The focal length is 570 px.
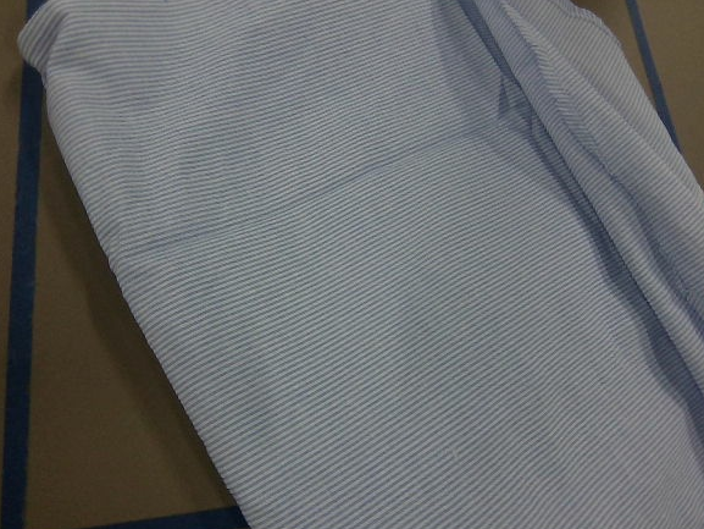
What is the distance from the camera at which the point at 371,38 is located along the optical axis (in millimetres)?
325

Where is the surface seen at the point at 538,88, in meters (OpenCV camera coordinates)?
(0.107, -0.100, 0.324)

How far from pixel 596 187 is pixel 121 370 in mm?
265

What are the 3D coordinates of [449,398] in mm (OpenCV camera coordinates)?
(45, 62, 258)

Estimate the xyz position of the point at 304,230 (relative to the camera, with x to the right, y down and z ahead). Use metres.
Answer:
(-0.022, -0.016, 0.267)

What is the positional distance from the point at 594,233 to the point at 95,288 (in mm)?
265

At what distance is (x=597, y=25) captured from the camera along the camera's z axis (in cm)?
37.7

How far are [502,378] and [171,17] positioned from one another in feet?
0.778

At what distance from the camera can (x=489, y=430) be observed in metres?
0.259

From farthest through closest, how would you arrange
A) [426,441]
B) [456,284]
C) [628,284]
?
[628,284] → [456,284] → [426,441]

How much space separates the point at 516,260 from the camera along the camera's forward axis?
307mm

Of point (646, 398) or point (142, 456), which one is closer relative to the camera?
point (142, 456)

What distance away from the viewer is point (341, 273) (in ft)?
0.869

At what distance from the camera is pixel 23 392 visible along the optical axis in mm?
250

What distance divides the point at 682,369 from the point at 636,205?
9.3cm

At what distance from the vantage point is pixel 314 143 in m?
0.287

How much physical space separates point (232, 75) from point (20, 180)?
0.376 ft

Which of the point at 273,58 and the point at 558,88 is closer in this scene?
the point at 273,58

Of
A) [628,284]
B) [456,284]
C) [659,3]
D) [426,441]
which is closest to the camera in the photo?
[426,441]

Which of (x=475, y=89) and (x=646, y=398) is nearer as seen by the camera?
(x=646, y=398)

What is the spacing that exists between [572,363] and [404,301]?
10.0cm

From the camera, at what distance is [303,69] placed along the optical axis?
0.298 m

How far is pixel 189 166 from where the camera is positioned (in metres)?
0.264
